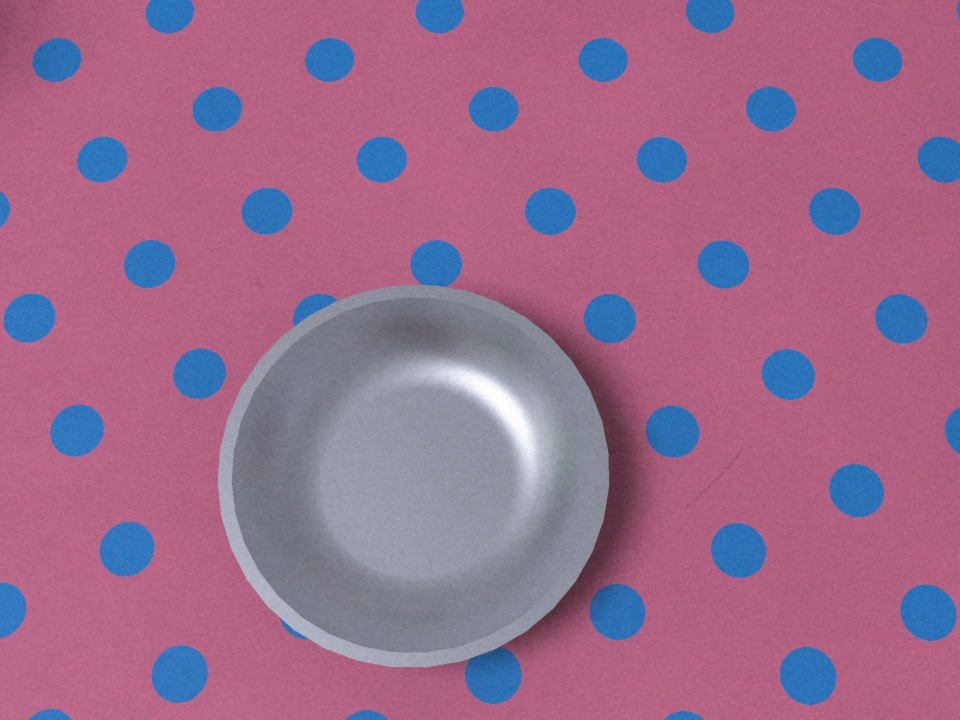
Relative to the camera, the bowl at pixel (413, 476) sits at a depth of 31.1 cm.
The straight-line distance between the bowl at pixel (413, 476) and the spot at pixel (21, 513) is 8.9 cm.
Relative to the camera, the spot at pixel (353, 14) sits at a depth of 35.1 cm.
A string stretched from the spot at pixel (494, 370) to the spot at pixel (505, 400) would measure 0.7 cm.
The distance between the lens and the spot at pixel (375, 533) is 30.8 cm.
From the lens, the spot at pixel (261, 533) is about 30.0 cm away.
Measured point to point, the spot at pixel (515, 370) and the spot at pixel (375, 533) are 4.8 cm apart.
